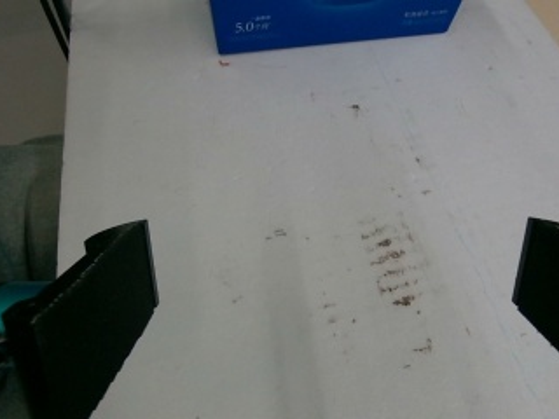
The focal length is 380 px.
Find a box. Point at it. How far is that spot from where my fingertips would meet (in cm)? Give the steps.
Where the fingertips would meet: at (322, 230), depth: about 11.2 cm
Box: at (334, 21), depth: about 36.5 cm
Forward = object depth - fingertip depth = 36.5 - 11.2 = 25.3 cm
Right of the fingertips: about 3.1 cm
Down from the fingertips: about -18.7 cm
Total distance = sqrt(forward^2 + right^2 + down^2) = sqrt(25.3^2 + 3.1^2 + (-18.7)^2) = 31.6 cm
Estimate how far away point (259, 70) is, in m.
0.37
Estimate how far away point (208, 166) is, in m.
0.32
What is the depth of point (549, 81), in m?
0.38
